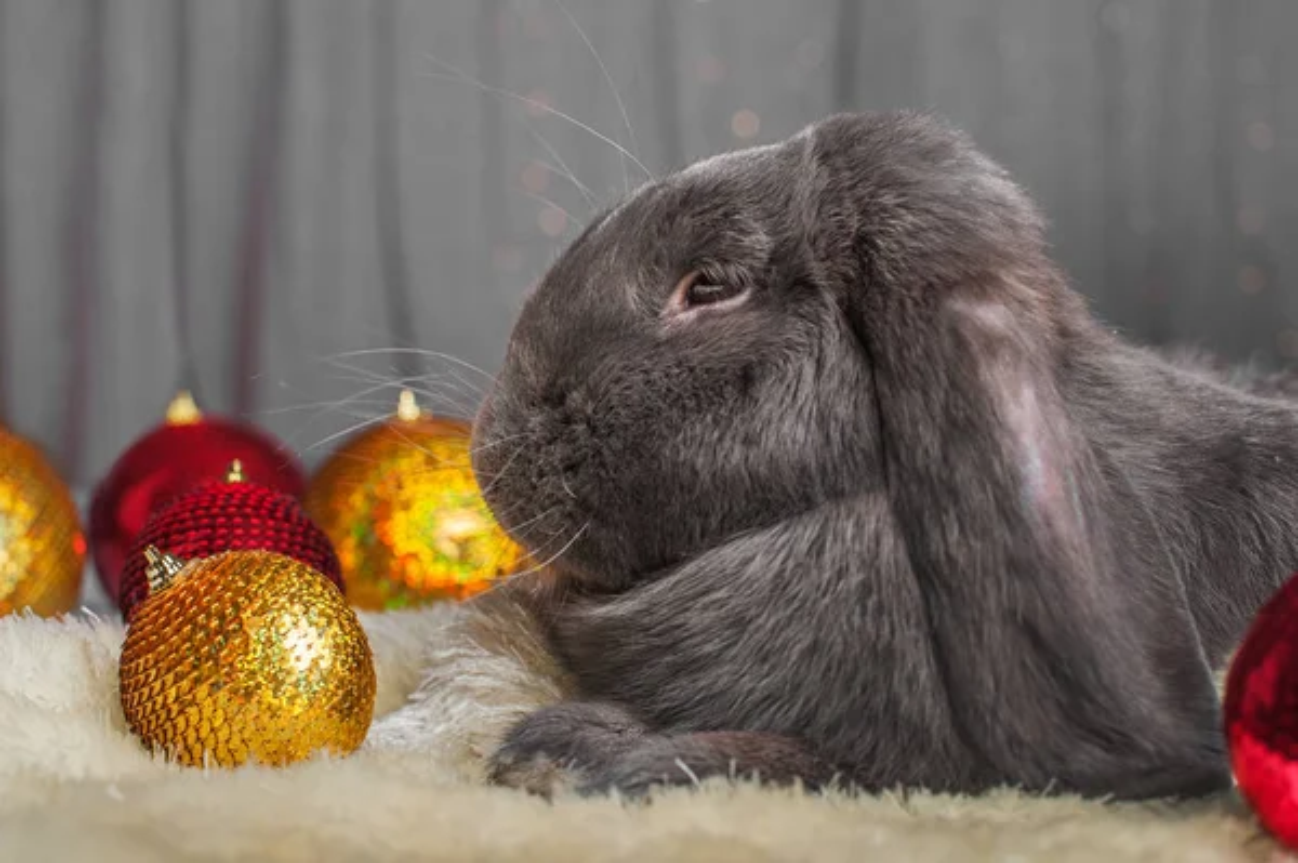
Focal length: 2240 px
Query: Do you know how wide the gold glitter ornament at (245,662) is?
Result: 58 millimetres
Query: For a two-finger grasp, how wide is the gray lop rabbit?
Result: It measures about 179 millimetres.
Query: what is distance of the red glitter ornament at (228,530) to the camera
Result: I'd say 620 millimetres.
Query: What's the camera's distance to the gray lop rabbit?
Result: 501 millimetres or so.
